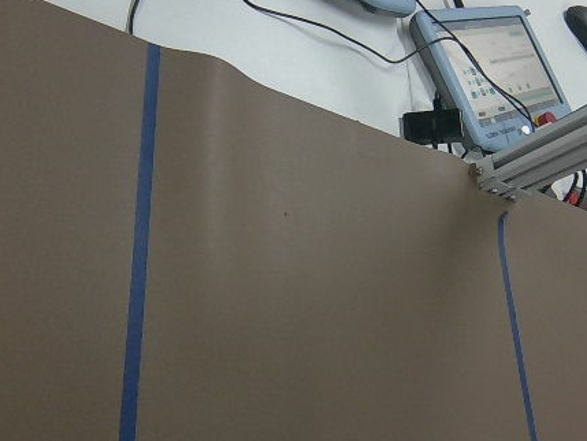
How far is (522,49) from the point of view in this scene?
1.022 metres

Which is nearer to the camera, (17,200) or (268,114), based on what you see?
(17,200)

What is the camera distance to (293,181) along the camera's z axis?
1.723ft

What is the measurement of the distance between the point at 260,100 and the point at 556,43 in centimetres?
85.5

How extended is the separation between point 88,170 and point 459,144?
567 millimetres

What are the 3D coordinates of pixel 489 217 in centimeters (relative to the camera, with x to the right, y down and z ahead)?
(20.7, -0.4, 67.4)

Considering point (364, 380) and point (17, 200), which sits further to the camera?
point (364, 380)

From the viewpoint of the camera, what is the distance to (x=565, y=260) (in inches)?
28.99

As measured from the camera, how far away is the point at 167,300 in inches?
16.59

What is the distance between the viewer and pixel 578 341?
0.693m

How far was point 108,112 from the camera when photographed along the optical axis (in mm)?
445

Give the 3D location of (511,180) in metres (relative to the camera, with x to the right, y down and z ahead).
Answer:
(0.226, -0.042, 0.662)

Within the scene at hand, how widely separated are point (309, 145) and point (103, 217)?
20.4 centimetres

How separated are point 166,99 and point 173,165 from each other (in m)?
0.054

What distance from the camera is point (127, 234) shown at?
42.1cm

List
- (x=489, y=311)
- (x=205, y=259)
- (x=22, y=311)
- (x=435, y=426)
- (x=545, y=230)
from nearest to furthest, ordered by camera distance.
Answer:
(x=22, y=311) < (x=205, y=259) < (x=435, y=426) < (x=489, y=311) < (x=545, y=230)

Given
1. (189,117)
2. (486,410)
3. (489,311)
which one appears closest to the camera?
(189,117)

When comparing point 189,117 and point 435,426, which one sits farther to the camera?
point 435,426

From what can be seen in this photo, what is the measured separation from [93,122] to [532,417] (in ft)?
1.555

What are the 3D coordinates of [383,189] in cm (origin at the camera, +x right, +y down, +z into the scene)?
(8.4, -2.8, 58.9)

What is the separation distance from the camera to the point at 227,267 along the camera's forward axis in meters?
0.459

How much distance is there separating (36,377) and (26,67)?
201 mm

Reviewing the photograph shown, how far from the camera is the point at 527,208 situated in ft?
2.376
